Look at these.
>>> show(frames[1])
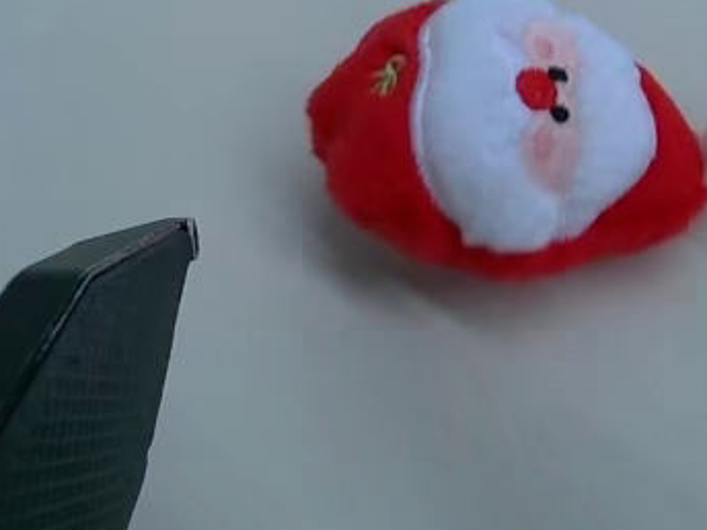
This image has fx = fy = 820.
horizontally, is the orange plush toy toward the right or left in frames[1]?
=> right
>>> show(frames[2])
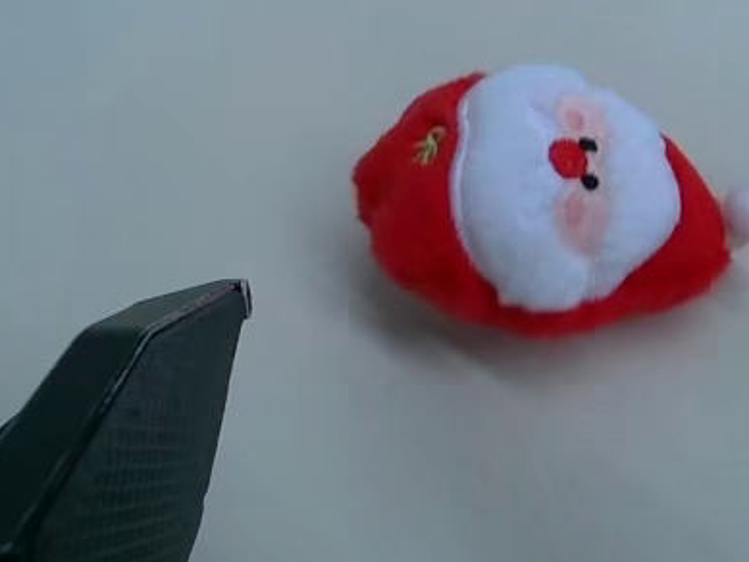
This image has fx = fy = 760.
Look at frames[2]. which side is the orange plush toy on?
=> right
